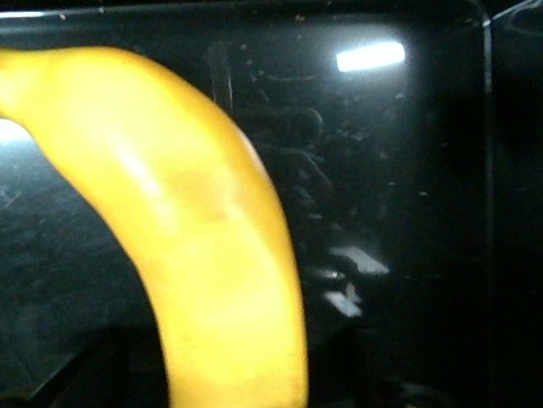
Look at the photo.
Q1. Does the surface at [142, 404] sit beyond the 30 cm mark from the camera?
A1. No.

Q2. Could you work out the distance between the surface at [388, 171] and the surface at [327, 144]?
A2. I'd say 2.0 cm.

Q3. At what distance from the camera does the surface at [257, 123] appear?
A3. Roughly 14.4 cm.

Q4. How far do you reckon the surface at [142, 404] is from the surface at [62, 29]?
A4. About 11.0 cm apart.

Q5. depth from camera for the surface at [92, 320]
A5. I'd estimate 14.8 cm.

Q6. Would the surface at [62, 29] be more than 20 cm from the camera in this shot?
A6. No.

